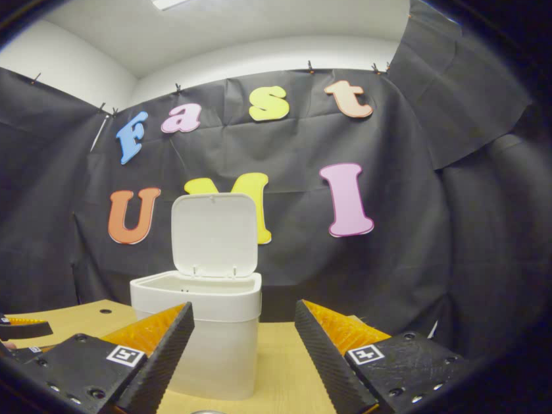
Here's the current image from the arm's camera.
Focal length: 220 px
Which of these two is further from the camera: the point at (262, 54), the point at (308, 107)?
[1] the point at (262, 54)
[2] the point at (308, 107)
1
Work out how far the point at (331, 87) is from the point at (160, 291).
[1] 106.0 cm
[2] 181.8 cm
1
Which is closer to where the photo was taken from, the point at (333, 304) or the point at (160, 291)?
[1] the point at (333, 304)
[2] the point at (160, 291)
2
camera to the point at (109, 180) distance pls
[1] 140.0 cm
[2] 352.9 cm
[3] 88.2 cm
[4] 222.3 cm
3
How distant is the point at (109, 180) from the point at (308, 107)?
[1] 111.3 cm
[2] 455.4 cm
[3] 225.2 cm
1
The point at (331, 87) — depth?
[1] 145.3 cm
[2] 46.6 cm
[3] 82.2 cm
3
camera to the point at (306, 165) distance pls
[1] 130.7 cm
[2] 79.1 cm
2
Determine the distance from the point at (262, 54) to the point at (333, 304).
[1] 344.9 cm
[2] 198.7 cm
2
